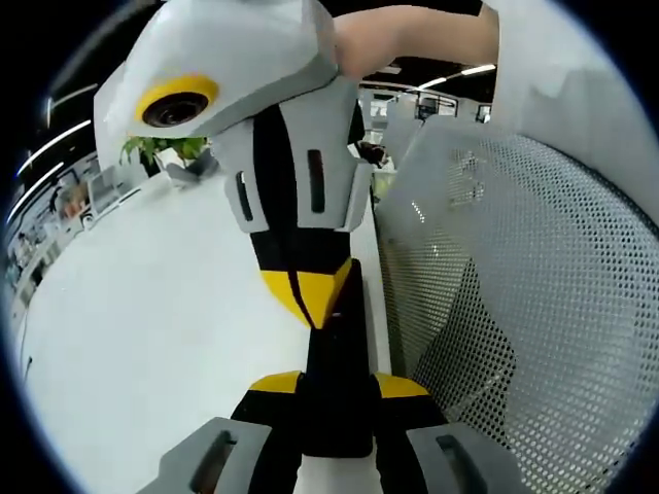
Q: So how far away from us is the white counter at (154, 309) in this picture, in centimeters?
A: about 16.0 cm
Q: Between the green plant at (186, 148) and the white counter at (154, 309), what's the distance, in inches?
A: about 21.2 in
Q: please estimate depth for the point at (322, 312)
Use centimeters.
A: about 13.1 cm
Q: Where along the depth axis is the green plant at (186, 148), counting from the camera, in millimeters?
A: about 442 mm
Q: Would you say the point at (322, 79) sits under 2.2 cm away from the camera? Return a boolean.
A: false
